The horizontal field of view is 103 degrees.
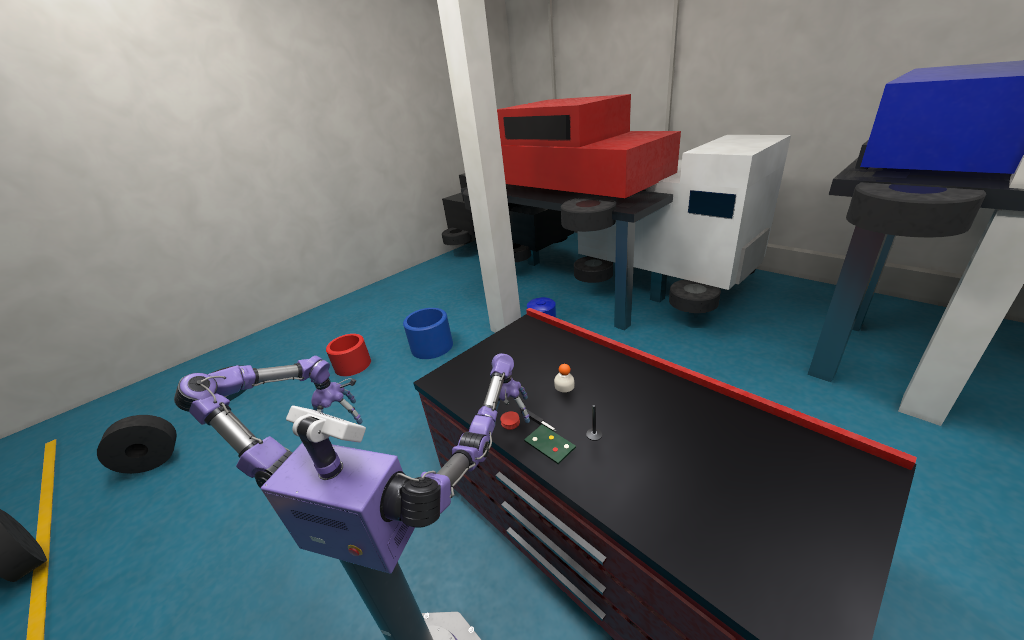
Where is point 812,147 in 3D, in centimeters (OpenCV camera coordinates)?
(307.5, -176.5, 420.2)

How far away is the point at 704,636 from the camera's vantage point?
1335 mm

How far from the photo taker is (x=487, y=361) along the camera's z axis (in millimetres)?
2425

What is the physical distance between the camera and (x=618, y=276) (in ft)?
12.80

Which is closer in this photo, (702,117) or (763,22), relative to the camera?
(763,22)

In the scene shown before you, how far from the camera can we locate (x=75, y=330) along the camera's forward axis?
389.8 centimetres

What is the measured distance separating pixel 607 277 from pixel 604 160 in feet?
4.64

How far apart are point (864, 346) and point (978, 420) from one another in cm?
89.8

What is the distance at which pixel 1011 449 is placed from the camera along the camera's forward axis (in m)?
2.55

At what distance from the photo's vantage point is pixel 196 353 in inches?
182.69

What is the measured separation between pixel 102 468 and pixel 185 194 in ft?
8.56

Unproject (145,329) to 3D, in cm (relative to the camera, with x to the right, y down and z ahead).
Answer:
(-380.2, 9.9, 426.0)

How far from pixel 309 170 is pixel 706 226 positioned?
14.487ft

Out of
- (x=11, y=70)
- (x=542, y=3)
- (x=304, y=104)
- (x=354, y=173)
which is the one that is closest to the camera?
(x=11, y=70)

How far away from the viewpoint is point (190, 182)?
13.644 ft

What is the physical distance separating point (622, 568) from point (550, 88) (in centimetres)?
632.4

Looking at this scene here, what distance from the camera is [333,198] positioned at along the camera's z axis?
5.17 metres

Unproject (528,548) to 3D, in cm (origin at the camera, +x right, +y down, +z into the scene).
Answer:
(8.3, 114.7, 206.1)

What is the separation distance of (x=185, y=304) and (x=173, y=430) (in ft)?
5.80

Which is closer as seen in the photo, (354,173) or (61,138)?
(61,138)

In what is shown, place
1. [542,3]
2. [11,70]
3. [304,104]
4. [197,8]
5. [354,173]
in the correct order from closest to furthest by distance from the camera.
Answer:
[11,70] < [197,8] < [304,104] < [354,173] < [542,3]

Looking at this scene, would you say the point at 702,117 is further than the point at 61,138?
Yes

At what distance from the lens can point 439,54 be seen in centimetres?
556.6
